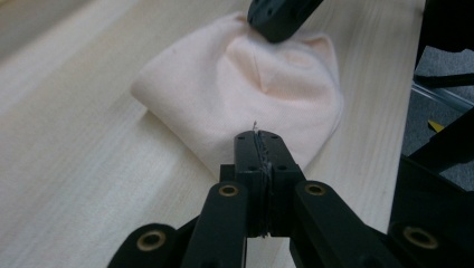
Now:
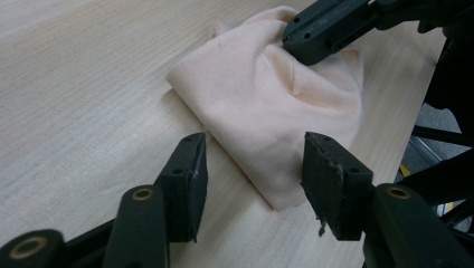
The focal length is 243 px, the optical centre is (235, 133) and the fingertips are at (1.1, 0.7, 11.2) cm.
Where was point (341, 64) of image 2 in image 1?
[312, 54]
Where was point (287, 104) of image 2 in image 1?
[258, 102]
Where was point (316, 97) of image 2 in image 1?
[286, 91]
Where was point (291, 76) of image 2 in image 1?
[256, 74]
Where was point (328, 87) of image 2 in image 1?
[296, 79]
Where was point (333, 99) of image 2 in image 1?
[304, 91]
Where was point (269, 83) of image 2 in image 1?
[235, 83]
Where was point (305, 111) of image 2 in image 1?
[277, 106]
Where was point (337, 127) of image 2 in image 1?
[310, 120]
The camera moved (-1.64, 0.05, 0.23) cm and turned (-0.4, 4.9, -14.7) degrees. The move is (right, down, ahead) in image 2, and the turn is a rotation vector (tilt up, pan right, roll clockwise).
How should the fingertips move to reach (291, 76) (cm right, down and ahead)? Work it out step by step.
Match in image 1: (256, 74)
Lens distortion: small
With the camera's turn undone = (256, 74) rotated by (0.4, -4.9, 14.7) degrees = (250, 77)
Shift in x = 250 - 291 = -41 px
Pixels from centre = 250 - 235 = 15 px
Depth = (focal length × move right - pixels from centre × move ahead) / shift = (243 × (-1.64) - 15 × 0.23) / (-41) = (-398.52 - 3.45) / (-41) = -401.97 / (-41) = 9.8 cm
Right of the camera = (x - centre x) × depth / focal length = (291 - 235) × 9.8 / 243 = 2.3 cm
Down from the camera = (y - centre y) × depth / focal length = (76 - 133) × 9.8 / 243 = -2.3 cm
From the fingertips = (right, down, depth) - fingertips = (2.3, -2.3, 9.8) - (1.1, 0.7, 11.2) = (1.2, -3.0, -1.4) cm
If I closed now, would that point be between the fingertips? no
